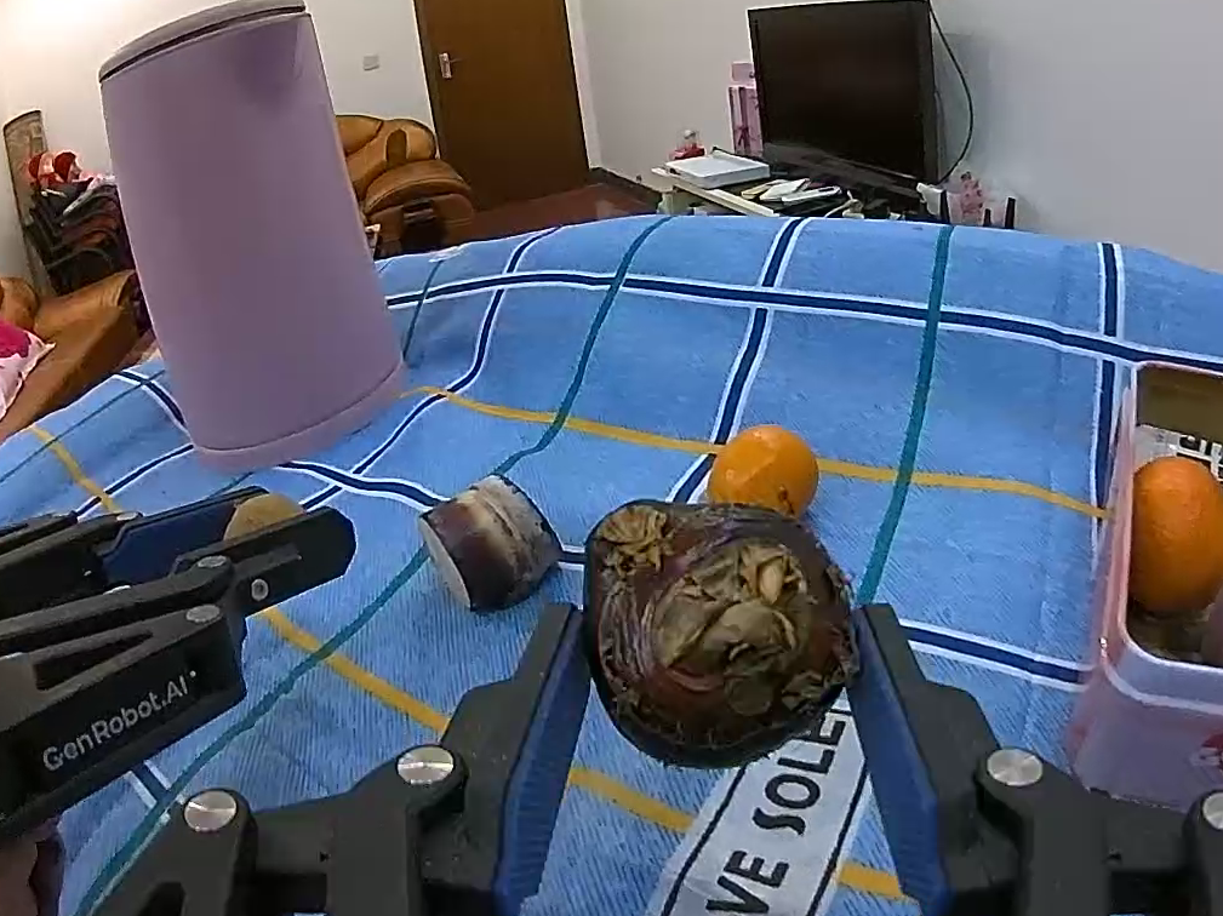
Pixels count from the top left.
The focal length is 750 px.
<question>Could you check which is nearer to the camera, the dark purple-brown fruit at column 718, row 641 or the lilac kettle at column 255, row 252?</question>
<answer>dark purple-brown fruit</answer>
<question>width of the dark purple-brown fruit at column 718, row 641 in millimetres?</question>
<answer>40</answer>
